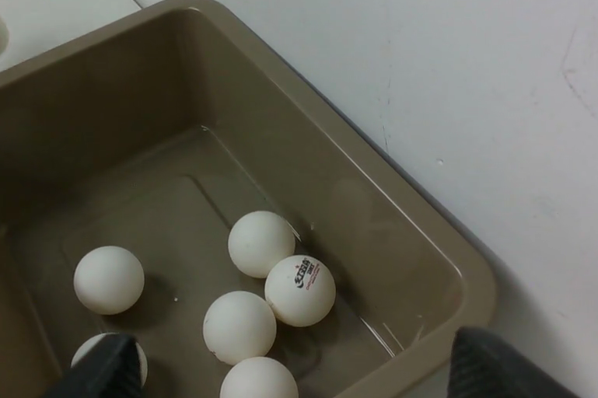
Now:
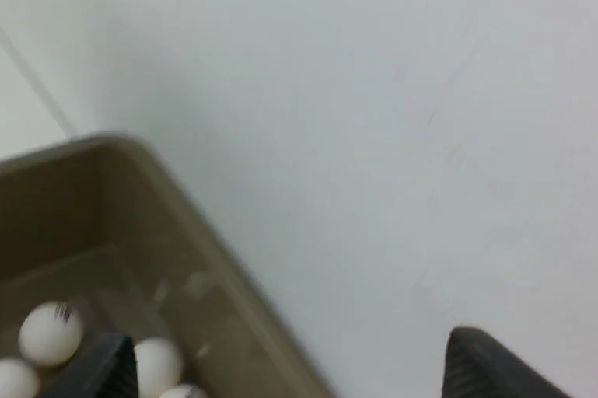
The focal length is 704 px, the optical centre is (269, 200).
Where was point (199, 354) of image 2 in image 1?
[313, 227]
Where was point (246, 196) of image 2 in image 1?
[333, 18]
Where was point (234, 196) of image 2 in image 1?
[321, 23]
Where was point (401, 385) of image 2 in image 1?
[558, 211]
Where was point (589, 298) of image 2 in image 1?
out of view
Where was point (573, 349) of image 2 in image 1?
out of view
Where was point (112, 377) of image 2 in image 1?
on the gripper
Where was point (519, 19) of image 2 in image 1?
out of view
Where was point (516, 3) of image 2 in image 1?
out of view
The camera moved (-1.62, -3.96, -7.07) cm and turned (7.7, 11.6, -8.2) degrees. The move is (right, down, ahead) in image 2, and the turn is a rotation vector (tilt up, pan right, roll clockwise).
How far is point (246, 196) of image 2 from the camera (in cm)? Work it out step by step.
In image 1: (333, 18)
Lens distortion: small
With the camera's turn undone = (333, 18) rotated by (-7.7, -11.6, 8.2) degrees = (208, 117)
Shift in y = 117 − 196 = -79 px
Pixels from centre = 117 − 200 = -83 px
Depth = (focal length × move down − pixels from centre × move ahead) / shift = (704 × (-3.96) − (-83) × (-7.07)) / (-79) = (-2787.84 − 586.81) / (-79) = -3374.65 / (-79) = 42.7 cm
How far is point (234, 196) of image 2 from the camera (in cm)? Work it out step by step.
In image 1: (321, 23)
Lens distortion: small
With the camera's turn undone = (321, 23) rotated by (-7.7, -11.6, 8.2) degrees = (196, 119)
Shift in y = 119 − 196 = -77 px
Pixels from centre = 119 − 200 = -81 px
Depth = (focal length × move down − pixels from centre × move ahead) / shift = (704 × (-3.96) − (-81) × (-7.07)) / (-77) = (-2787.84 − 572.67) / (-77) = -3360.51 / (-77) = 43.6 cm
